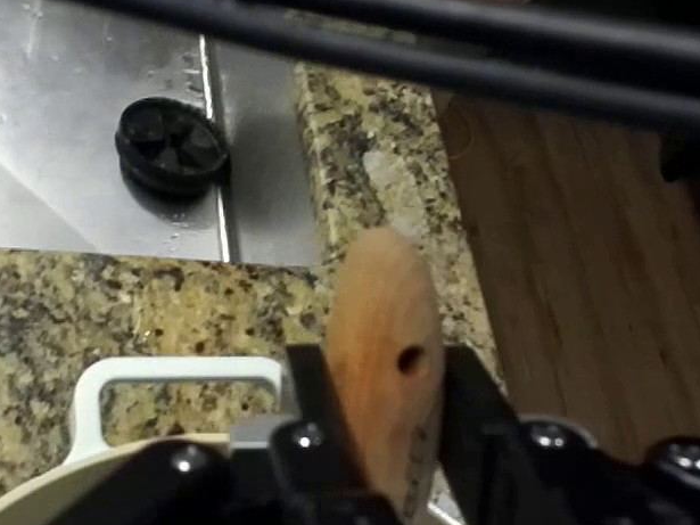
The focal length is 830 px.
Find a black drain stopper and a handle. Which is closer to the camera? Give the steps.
Black drain stopper: at (171, 145), depth: about 62.5 cm
Handle: at (121, 369), depth: about 28.8 cm
Depths: 28.8 < 62.5
Closer to the camera: handle
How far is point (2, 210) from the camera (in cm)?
59.2
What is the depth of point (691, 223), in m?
1.882
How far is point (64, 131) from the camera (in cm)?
63.7
